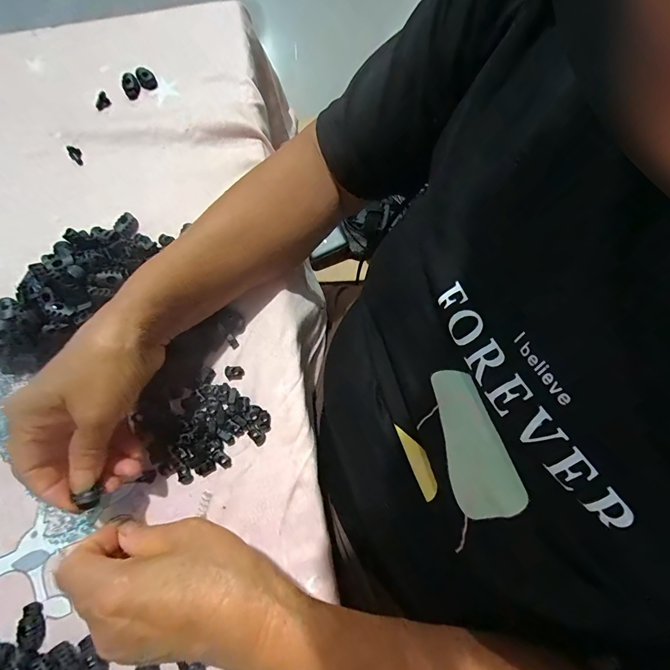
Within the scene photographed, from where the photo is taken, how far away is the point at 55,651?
0.267 m

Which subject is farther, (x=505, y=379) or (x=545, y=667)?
(x=545, y=667)

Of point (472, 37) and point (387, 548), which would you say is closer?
point (472, 37)

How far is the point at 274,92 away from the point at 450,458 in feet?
1.842

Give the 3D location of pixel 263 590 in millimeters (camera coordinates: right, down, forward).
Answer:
(-39, 142, 199)

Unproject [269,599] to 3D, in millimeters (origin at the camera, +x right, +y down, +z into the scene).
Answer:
(-36, 145, 197)

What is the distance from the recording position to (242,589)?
0.648ft

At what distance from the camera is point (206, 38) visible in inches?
21.19

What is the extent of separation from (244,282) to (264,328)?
51mm

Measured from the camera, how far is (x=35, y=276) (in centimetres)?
31.1

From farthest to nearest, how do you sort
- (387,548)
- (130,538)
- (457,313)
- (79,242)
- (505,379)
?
(79,242)
(387,548)
(130,538)
(457,313)
(505,379)

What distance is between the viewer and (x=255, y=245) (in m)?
0.295

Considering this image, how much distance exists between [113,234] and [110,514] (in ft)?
0.795

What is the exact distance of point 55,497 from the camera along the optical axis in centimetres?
23.9

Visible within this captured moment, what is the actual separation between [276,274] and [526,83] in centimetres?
22.2

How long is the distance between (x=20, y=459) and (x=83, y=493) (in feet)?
0.145

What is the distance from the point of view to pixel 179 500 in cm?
29.8

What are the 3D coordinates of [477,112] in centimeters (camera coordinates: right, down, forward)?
(8.0, -12.5, 20.2)

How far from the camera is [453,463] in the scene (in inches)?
7.98

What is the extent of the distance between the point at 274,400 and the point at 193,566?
0.138 m

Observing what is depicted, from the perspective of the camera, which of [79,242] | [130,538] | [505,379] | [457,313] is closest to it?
[505,379]

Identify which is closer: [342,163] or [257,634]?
[257,634]

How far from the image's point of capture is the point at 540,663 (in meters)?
0.208
